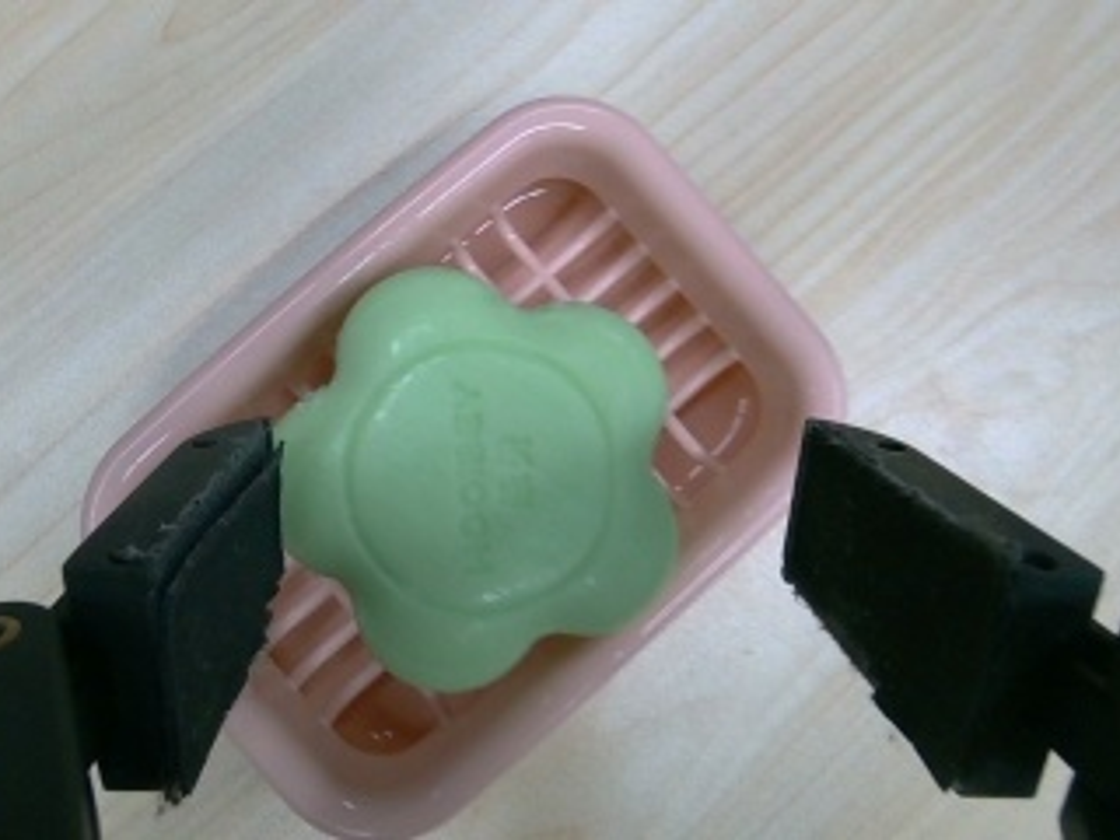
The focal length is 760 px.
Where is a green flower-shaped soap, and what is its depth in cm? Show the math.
Location: (477, 505)
Endpoints: (462, 274), (489, 679)
Size in the image = √((489 − 462)² + (679 − 274)²) = 406 px
Real size ≈ 6.1 cm
Depth = focal length × real size / size in the image = 760 × 6.1 / 406 = 11.4 cm
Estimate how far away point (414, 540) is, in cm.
10.8
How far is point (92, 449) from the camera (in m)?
0.16
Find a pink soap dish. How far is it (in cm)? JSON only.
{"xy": [558, 208], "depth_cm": 15.0}
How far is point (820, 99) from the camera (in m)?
0.17
